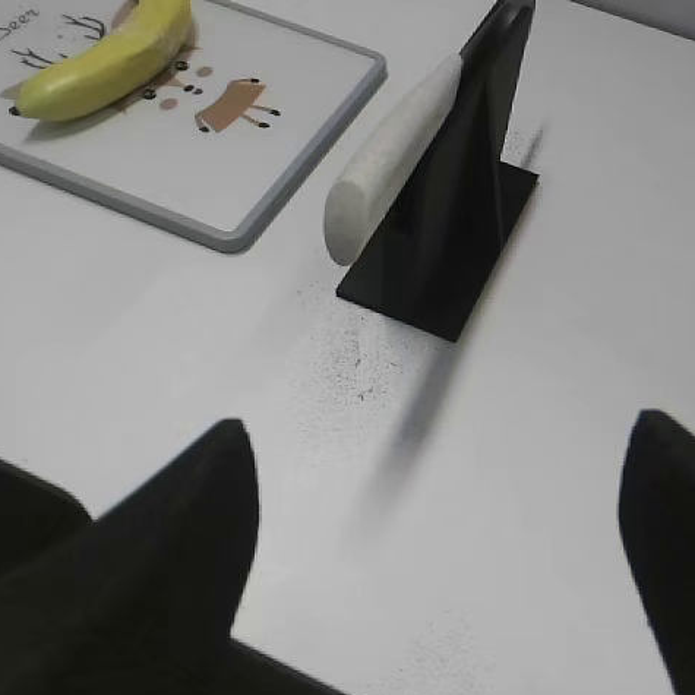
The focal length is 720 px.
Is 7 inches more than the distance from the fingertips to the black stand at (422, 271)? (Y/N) N.
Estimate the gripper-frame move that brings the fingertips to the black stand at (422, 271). Left by 0.3 inches / down by 2.6 inches / forward by 11.0 inches.
